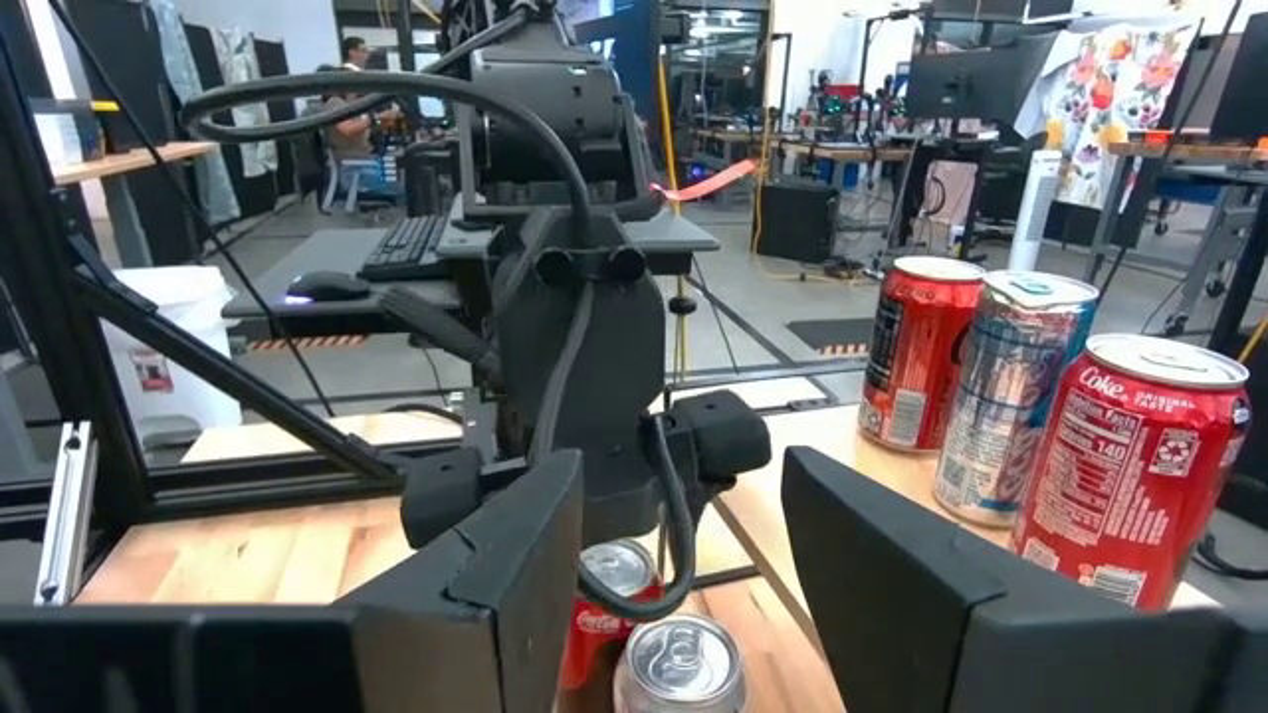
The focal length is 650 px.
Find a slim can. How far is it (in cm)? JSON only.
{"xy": [1037, 307], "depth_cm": 31.3}
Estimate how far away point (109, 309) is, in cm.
50.6
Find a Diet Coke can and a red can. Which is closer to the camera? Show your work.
Diet Coke can: pixel (680, 674), depth ≈ 29.6 cm
Red can: pixel (1152, 412), depth ≈ 24.9 cm
Compare the depths: 24.9 < 29.6
Closer to the camera: red can
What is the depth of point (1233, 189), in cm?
288.6
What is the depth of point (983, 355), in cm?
34.0
